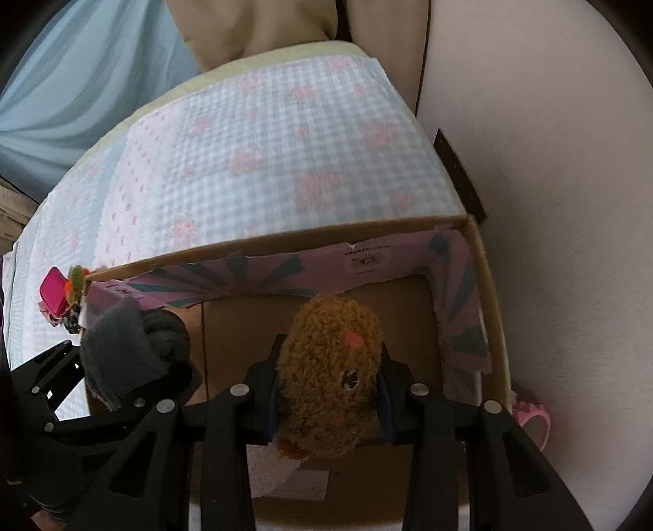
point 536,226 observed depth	27.3 centimetres
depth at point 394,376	8.5 centimetres
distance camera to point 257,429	6.2 centimetres
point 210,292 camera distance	19.9 centimetres
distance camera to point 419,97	50.7 centimetres
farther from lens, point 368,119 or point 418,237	point 368,119
